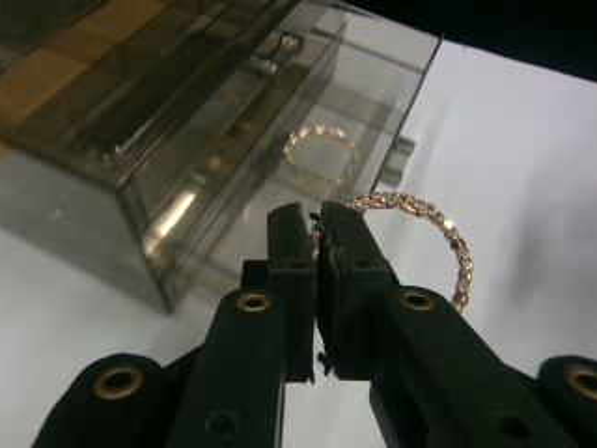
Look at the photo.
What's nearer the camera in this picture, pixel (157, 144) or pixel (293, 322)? Pixel (293, 322).
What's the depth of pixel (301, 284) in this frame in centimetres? 7.7 centimeters.
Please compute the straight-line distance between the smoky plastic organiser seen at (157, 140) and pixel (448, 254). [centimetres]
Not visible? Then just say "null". 18.2 centimeters.
